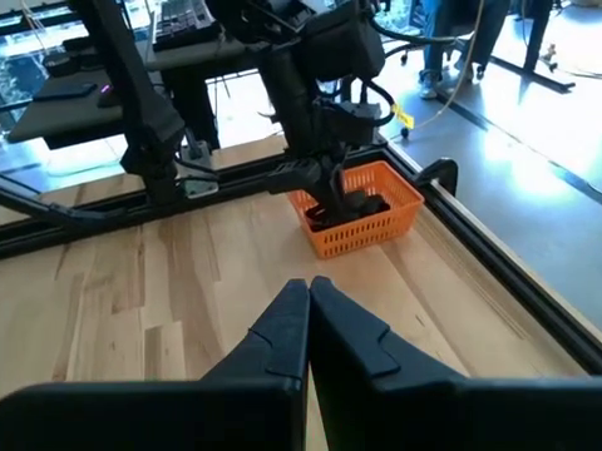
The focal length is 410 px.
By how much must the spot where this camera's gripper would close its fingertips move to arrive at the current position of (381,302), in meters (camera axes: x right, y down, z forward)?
(0.088, 0.069, 0.360)

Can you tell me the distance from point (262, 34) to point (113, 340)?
37.5 centimetres

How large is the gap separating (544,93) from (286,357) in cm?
324.8

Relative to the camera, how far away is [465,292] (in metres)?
0.468

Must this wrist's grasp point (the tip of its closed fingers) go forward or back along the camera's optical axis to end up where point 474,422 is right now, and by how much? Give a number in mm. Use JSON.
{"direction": "back", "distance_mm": 73}

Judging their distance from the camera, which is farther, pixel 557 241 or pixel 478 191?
pixel 478 191

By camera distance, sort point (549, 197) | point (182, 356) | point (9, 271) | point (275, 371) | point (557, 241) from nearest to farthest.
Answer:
point (275, 371)
point (182, 356)
point (9, 271)
point (557, 241)
point (549, 197)

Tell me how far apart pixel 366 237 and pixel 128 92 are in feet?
1.200

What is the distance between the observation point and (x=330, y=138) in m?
0.464

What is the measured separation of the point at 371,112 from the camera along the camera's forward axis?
0.448 meters

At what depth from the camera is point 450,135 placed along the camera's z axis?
247.2 centimetres

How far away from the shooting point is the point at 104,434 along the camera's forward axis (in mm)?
34

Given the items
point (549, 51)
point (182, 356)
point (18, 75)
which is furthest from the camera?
point (549, 51)

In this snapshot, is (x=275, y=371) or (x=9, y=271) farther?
(x=9, y=271)

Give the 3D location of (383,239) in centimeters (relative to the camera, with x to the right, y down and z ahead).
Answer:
(10.6, 1.9, 54.2)

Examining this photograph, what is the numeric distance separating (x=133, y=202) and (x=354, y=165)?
1.226 feet

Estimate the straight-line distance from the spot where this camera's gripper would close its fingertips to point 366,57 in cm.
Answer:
34.0

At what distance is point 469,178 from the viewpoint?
2111mm

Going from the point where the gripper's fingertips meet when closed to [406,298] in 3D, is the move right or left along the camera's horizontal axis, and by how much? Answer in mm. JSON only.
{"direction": "right", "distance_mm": 116}

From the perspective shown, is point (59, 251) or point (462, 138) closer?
point (59, 251)

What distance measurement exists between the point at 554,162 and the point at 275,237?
207.8 cm

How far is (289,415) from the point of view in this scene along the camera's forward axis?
0.115 feet

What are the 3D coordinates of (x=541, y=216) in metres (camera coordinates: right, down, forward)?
(1.037, -0.041, 1.832)

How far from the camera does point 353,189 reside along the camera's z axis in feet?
1.949

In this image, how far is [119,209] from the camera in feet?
2.053

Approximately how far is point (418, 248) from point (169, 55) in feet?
2.073

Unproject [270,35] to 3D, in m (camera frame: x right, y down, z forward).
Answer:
(-0.031, -0.188, 0.400)
